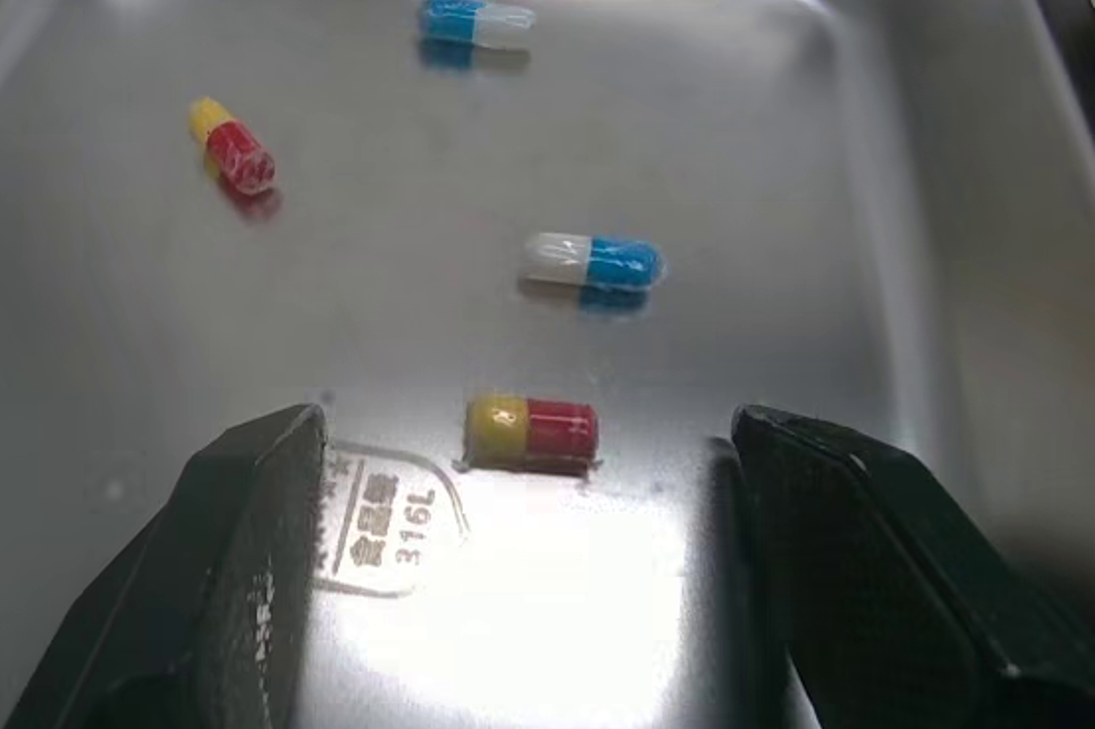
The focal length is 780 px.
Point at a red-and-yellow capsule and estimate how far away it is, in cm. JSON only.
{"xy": [530, 427], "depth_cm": 10.0}
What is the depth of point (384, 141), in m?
0.133
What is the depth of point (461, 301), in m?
0.115
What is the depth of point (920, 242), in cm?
12.1
